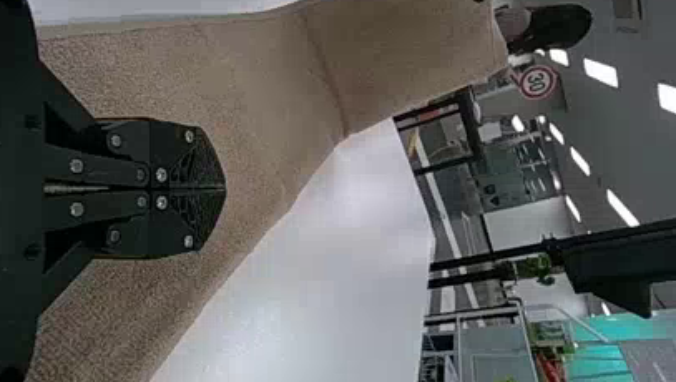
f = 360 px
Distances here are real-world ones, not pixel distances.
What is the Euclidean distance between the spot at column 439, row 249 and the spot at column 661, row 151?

2.83 m.

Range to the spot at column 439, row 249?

4.84 m.

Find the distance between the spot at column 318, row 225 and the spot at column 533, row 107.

8.17 m.

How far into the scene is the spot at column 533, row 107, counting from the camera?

7.25 m.

